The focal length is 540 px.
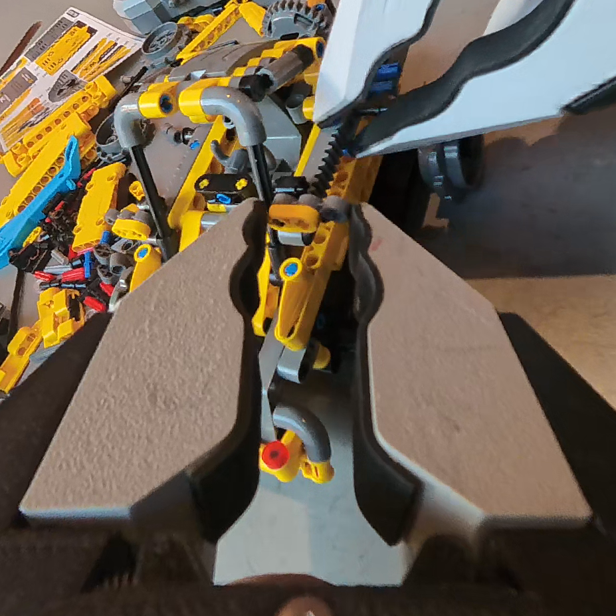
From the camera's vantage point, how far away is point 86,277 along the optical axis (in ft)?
0.93

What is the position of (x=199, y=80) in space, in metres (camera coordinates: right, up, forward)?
(-0.033, 0.069, 0.156)

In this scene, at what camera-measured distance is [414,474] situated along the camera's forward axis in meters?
0.07

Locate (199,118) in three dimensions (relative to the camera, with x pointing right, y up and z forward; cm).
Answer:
(-3.2, 5.5, 15.1)

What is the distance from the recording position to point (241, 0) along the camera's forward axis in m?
0.34

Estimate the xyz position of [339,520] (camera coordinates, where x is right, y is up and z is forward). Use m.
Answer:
(0.010, -0.066, 0.177)

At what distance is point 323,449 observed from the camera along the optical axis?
160 mm

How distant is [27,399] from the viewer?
0.261 ft

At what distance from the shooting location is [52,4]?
51.6cm

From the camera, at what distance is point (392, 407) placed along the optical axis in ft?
0.26

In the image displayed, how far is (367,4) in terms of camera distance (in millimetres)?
120

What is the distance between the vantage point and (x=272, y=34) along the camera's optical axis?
0.20m
